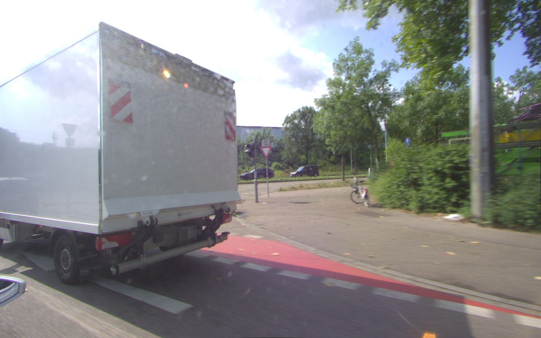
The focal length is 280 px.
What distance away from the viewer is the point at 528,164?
468 inches

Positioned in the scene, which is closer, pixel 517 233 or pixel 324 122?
pixel 517 233

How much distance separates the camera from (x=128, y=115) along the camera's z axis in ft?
12.2

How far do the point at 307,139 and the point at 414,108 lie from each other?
1221 inches

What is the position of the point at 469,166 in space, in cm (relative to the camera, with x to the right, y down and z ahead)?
(479, -18, 669)

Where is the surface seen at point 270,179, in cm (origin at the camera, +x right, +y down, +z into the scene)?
(-8, 66, 3298)

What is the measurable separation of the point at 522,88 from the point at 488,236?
13.1 ft

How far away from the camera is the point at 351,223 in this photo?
25.0ft

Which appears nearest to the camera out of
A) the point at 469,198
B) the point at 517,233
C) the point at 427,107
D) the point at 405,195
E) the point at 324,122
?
the point at 517,233

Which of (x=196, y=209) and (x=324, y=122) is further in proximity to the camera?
(x=324, y=122)

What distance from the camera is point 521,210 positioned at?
587 cm

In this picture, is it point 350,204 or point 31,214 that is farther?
point 350,204

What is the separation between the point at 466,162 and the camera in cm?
670

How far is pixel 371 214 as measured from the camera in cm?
881

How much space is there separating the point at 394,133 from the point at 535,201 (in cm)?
1913

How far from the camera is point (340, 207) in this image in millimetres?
10659

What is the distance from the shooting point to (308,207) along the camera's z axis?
11268mm

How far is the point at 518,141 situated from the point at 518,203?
805cm

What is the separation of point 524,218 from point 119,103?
310 inches

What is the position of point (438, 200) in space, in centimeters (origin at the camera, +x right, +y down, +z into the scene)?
(474, 71, 782)

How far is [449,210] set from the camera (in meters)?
7.07

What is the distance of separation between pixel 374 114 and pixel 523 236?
12.1 m

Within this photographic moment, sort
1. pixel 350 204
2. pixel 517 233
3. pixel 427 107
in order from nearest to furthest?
pixel 517 233, pixel 350 204, pixel 427 107
